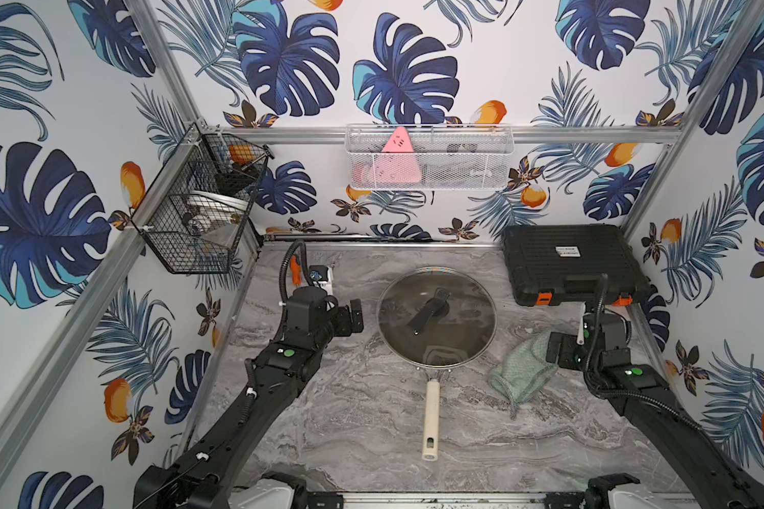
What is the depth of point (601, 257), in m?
1.118
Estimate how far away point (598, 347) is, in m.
0.649
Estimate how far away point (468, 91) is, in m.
0.885
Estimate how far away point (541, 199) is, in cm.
113.8
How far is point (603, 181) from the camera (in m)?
1.077
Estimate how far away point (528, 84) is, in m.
0.870
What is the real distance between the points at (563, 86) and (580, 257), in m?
0.464
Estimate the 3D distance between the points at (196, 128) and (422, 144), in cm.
54.5
